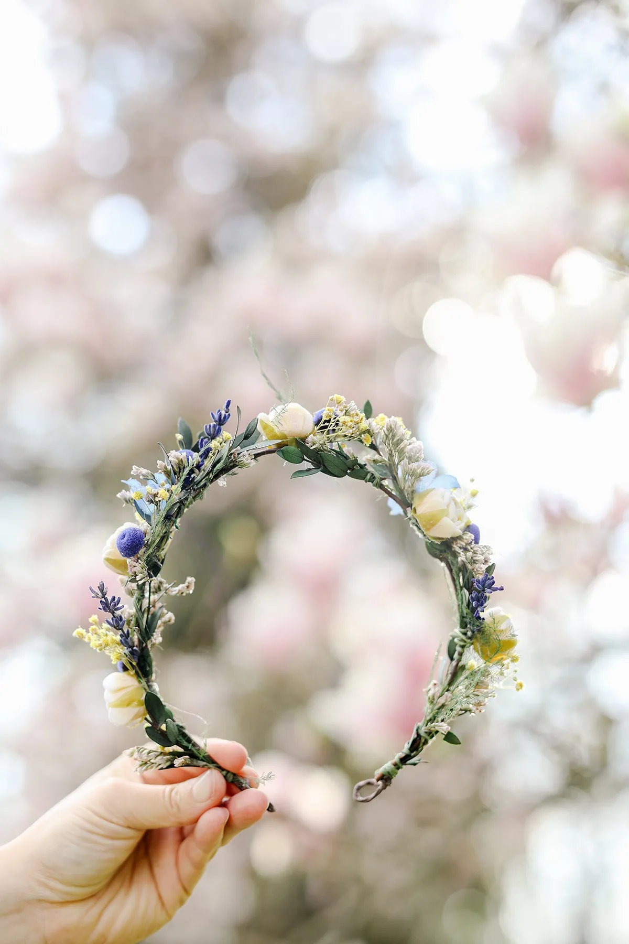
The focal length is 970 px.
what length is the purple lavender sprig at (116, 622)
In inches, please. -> About 1.7 inches
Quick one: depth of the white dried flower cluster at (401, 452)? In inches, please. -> About 18.6 inches
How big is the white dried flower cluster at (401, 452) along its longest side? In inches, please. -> About 1.5 inches
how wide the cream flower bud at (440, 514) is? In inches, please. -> About 0.9 inches
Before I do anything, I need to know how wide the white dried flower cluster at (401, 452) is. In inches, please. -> About 1.0 inches
